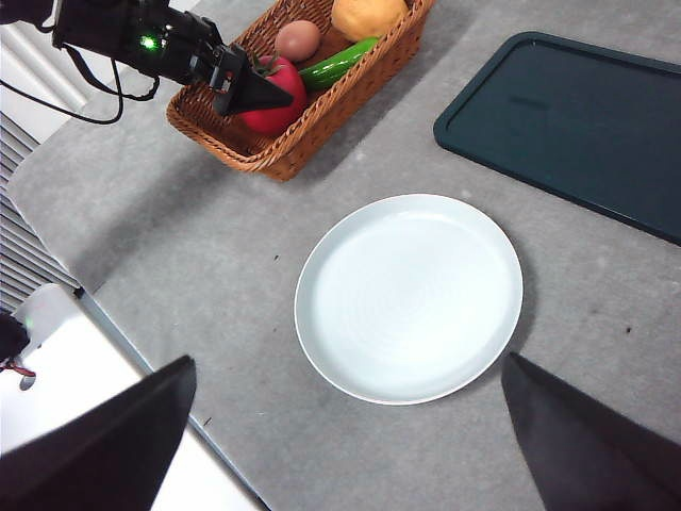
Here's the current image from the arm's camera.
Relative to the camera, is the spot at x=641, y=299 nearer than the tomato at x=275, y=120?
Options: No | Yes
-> Yes
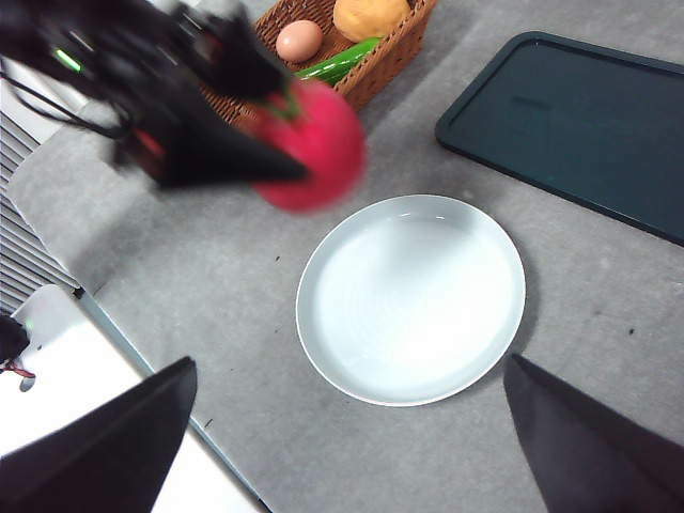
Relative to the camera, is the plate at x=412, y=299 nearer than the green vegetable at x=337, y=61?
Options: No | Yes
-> Yes
